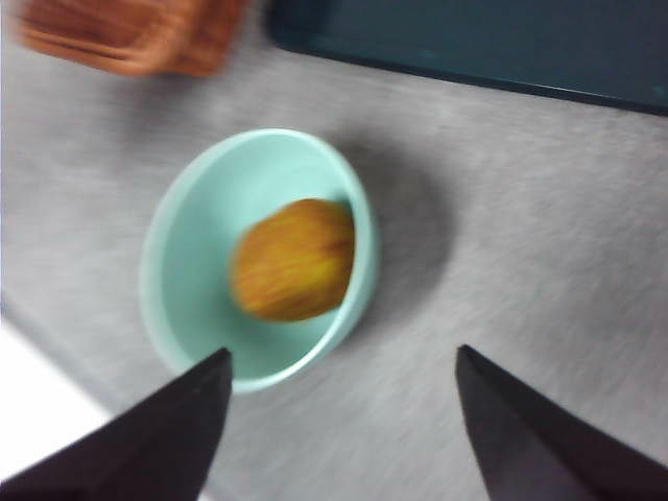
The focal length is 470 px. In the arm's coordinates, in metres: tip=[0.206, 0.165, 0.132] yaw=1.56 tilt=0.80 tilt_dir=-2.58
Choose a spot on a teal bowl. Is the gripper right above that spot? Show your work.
Teal bowl: pixel (258, 171)
Spot straight below the gripper: (458, 372)
Error right in the picture ≈ -0.093 m
Error up in the picture ≈ 0.103 m
Picture right, in the arm's axes = (cos(yaw), sin(yaw)) = (cos(1.56), sin(1.56)) = (0.011, 1.000)
Picture up, in the arm's axes = (-sin(yaw), cos(yaw)) = (-1.000, 0.011)
Move = error right * picture right + error up * picture up = -0.093 * (0.011, 1.000) + 0.103 * (-1.000, 0.011) = (-0.104, -0.092) m
New position = tip + move = (0.206, 0.165) + (-0.104, -0.092) = (0.102, 0.073) m
Length of the move = sqrt((-0.104)^2 + (-0.092)^2) = 0.139 m
Lined up (within 0.02 m)? 0.139 >= 0.02, so no
